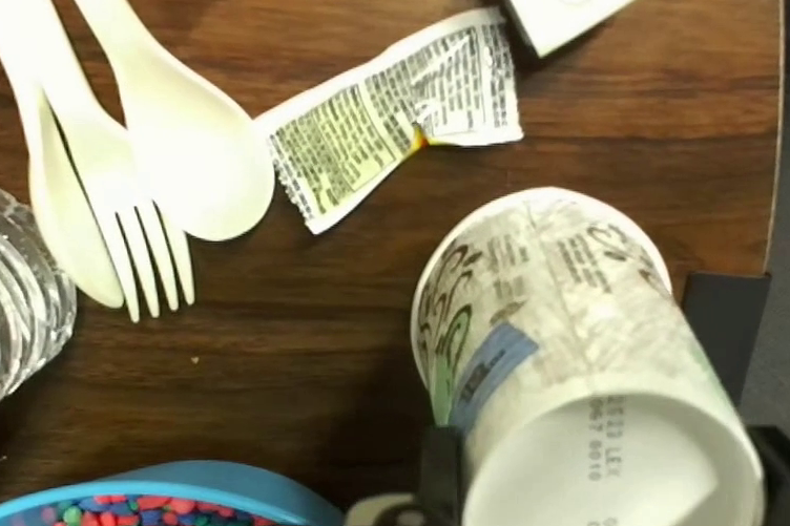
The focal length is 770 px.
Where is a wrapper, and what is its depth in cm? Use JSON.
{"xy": [394, 113], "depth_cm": 23.2}
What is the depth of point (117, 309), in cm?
25.4
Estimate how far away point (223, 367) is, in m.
0.265
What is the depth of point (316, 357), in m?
0.265
